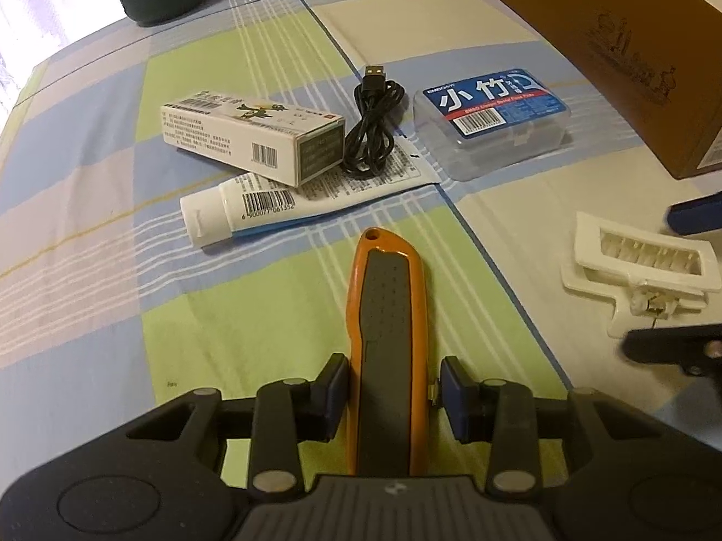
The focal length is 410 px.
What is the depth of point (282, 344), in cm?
17.9
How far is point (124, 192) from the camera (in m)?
0.229
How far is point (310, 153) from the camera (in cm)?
19.2
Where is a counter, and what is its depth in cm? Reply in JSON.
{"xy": [78, 301], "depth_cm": 18.7}
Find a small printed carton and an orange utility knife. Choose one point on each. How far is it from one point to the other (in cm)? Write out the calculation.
Small printed carton: at (253, 137), depth ≈ 19.1 cm
Orange utility knife: at (387, 301), depth ≈ 16.3 cm
Gap across the image ≈ 10.5 cm
Depth gap = 19.1 − 16.3 = 2.8 cm
Straight-line distance = √(gap across the image² + depth gap²) = √(10.5² + 2.8²) = 10.9 cm
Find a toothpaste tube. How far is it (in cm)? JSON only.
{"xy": [231, 213], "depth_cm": 19.1}
